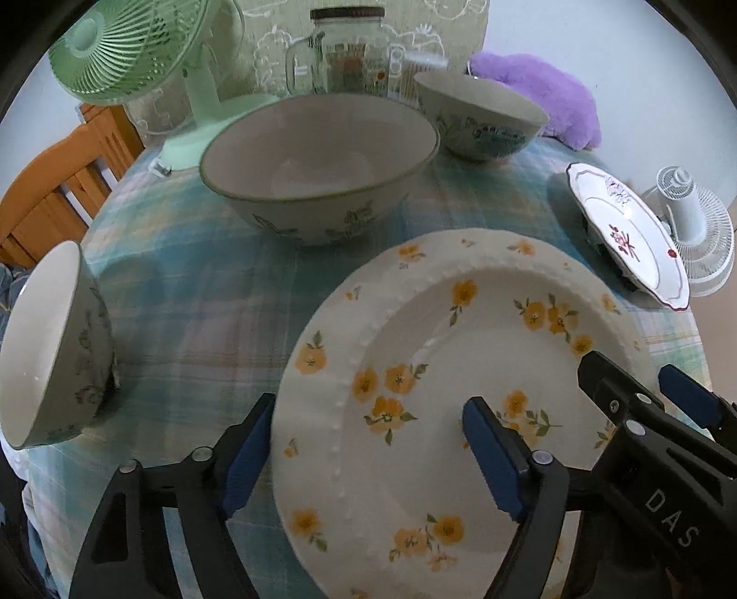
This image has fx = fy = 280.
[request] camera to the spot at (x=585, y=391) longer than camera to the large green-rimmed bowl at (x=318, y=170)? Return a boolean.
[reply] False
